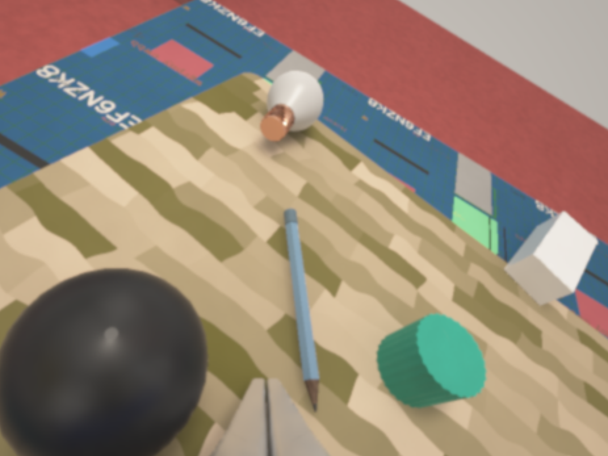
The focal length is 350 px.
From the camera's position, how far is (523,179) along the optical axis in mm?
2583

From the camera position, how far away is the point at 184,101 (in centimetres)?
21.5

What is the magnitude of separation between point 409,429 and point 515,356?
94mm

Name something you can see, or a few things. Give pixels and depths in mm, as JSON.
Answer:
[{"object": "block", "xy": [552, 259], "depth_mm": 246}, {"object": "bulb", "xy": [292, 104], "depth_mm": 213}, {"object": "pencil", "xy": [302, 308], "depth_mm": 161}, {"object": "ball", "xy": [100, 371], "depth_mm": 72}, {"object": "cap", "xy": [431, 363], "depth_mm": 148}]

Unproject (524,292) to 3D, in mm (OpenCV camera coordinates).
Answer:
(147, 44, 253)

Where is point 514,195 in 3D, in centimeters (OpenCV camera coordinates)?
(18.3, -2.9, 33.2)

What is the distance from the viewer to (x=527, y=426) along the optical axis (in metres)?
0.190

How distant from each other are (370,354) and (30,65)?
1778mm

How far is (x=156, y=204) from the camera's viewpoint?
165mm

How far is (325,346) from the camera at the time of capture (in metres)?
0.163

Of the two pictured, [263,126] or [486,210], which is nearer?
[263,126]

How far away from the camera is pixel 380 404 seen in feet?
0.524

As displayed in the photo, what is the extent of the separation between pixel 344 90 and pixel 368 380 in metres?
0.245

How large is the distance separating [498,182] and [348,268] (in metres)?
0.212

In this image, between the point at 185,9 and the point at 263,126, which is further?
the point at 185,9

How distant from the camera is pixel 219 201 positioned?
0.183 meters

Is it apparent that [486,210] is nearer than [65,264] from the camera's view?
No

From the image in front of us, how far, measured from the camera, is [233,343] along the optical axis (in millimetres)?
145
